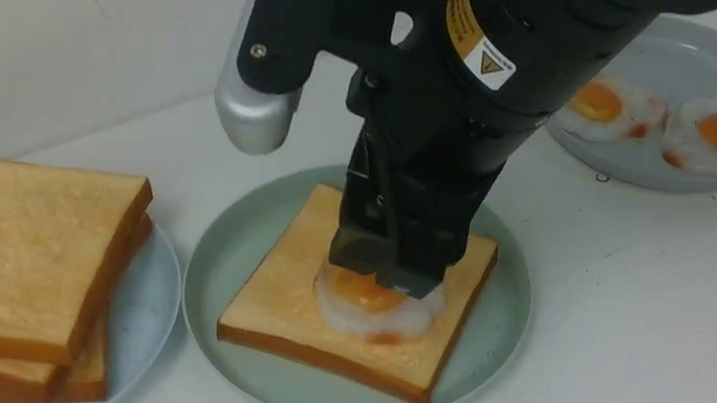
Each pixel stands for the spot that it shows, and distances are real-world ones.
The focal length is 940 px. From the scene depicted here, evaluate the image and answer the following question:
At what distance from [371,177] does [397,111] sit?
49 mm

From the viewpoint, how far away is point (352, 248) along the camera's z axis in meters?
0.397

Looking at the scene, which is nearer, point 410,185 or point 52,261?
point 410,185

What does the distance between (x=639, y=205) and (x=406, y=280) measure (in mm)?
266

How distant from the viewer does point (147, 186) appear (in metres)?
0.528

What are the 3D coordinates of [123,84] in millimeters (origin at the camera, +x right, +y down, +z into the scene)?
(-149, -75, 623)

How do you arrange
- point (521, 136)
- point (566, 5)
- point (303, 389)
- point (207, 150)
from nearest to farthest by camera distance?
point (566, 5)
point (521, 136)
point (303, 389)
point (207, 150)

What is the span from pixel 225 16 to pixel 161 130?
8.6 centimetres

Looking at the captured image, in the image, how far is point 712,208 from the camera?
1.926 ft

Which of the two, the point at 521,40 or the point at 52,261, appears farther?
the point at 52,261

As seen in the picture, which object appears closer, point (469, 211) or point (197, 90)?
point (469, 211)

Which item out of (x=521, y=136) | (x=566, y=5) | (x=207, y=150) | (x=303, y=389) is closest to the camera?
(x=566, y=5)

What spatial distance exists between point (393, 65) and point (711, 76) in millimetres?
430

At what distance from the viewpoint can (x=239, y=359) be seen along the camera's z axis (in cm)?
49.5

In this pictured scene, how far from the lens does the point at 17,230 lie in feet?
1.660

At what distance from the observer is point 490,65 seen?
311mm

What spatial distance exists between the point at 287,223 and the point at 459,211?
21.5 cm

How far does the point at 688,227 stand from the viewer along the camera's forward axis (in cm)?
57.4

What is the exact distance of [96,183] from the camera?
0.528 metres

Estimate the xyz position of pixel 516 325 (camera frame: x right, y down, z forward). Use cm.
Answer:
(8.6, 6.8, 51.0)

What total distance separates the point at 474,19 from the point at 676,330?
28.3cm

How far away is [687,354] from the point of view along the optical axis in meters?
0.504

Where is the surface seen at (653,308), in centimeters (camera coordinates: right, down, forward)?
(16.8, 6.1, 52.7)
